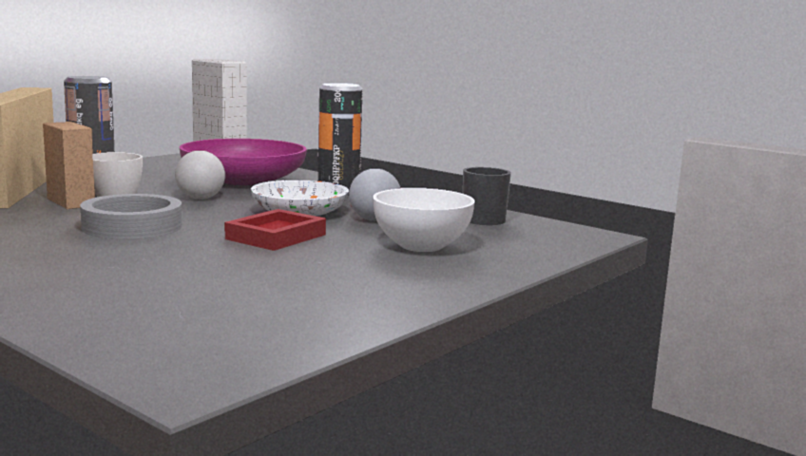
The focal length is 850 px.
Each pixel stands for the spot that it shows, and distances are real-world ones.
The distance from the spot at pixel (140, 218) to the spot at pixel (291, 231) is 0.15 meters.
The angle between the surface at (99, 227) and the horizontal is 90 degrees.
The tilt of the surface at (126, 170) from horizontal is 85 degrees.
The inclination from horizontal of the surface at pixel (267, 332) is 0 degrees.
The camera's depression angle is 14 degrees.
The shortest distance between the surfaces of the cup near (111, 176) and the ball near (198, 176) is 0.04 meters.
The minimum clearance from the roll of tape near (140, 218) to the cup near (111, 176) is 0.07 meters.
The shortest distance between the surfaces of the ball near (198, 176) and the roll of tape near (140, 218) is 0.07 meters.
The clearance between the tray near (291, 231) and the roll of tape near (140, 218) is 0.06 meters.
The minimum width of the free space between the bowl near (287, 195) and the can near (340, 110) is 0.05 meters.
